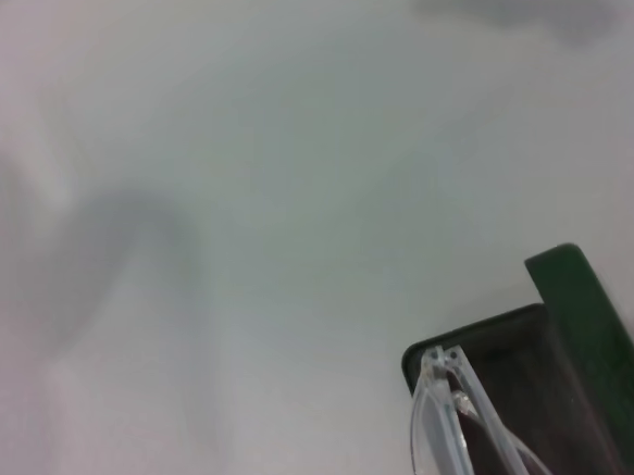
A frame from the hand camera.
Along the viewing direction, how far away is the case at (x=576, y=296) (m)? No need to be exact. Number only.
0.19
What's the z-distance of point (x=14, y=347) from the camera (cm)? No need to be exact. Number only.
29
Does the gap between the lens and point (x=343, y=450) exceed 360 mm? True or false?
false
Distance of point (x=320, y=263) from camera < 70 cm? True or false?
true
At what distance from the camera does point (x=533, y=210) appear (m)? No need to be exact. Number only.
0.28
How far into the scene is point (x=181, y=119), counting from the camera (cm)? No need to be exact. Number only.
33
